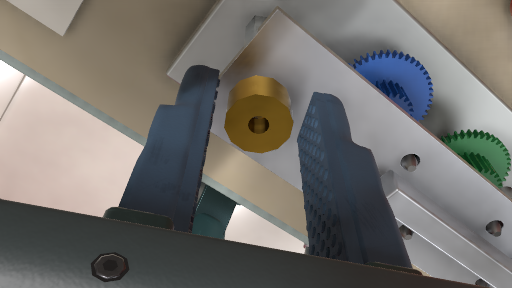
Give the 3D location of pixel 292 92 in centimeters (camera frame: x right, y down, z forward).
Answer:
(1.3, -1.8, 16.0)

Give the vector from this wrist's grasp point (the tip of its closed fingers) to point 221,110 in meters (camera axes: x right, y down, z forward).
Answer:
(-0.014, 0.001, 0.012)

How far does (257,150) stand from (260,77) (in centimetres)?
2.4

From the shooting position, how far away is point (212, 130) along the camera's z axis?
0.17 meters

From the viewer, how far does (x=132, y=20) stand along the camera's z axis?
22.6 cm

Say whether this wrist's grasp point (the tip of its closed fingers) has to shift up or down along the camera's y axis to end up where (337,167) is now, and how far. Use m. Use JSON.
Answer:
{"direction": "down", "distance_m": 0.019}

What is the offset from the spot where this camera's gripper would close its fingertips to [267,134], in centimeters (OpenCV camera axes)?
(0.2, 1.0, -1.0)

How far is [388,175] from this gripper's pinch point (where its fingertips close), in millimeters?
62

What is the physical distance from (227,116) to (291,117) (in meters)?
0.02

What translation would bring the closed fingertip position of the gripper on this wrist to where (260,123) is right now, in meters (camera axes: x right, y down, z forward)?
(0.000, 0.006, -0.004)

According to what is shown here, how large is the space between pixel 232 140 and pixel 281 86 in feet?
0.08

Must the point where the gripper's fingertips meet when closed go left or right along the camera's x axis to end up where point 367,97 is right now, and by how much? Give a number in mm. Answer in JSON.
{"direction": "right", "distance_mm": 39}

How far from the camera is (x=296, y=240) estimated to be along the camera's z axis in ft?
4.57

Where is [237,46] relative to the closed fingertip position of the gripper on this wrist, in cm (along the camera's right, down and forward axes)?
(-1.1, -3.4, 6.6)

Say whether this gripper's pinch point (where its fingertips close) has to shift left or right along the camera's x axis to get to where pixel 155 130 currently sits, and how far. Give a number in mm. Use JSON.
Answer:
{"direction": "left", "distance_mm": 26}

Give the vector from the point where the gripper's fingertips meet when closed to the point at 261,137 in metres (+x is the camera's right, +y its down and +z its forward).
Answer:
(0.000, 0.011, -0.009)

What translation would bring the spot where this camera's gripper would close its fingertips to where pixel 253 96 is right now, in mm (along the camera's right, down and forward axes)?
(-2, -1, -17)

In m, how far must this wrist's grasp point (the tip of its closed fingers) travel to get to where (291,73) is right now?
0.02

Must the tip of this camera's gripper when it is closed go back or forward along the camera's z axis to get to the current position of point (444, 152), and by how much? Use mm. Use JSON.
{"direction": "forward", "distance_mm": 22}

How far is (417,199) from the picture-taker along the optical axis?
0.17 meters
